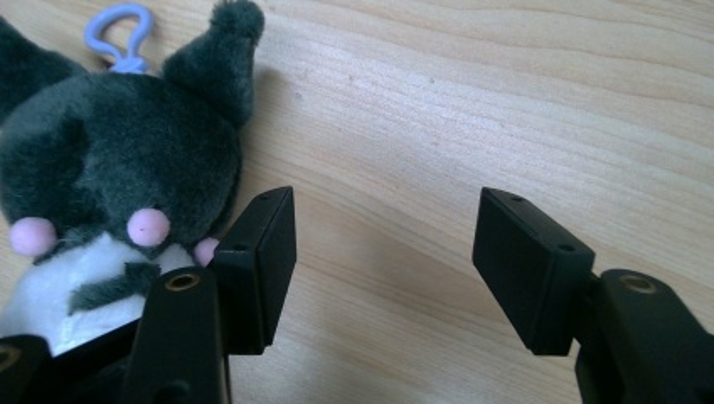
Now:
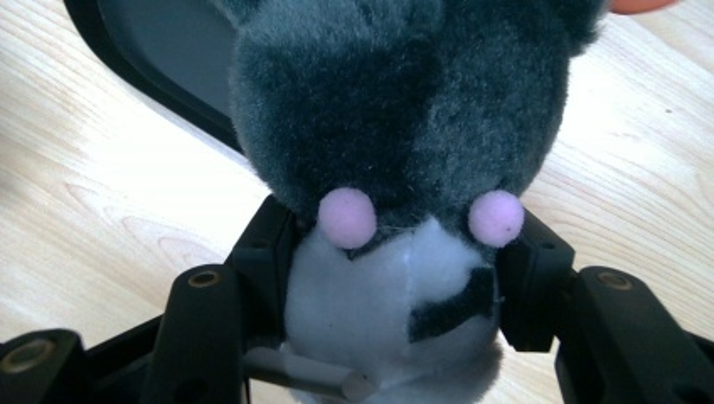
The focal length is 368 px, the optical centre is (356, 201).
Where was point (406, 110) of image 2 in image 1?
moved
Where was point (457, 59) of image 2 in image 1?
moved
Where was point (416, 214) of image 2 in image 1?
moved
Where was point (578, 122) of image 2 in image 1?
out of view
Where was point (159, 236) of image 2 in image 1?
out of view
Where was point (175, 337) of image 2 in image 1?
on the gripper
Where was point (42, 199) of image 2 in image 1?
out of view
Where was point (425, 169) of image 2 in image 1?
moved
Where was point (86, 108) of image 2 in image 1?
out of view
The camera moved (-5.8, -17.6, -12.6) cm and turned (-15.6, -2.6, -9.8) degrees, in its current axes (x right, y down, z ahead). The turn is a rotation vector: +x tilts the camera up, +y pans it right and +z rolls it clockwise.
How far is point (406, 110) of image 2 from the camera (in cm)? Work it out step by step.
Same point in image 1: it moved, so can't triangulate
Depth by eye ≈ 5.4 cm
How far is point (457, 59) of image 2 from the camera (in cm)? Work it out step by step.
Same point in image 1: it moved, so can't triangulate
Depth by eye ≈ 5.2 cm
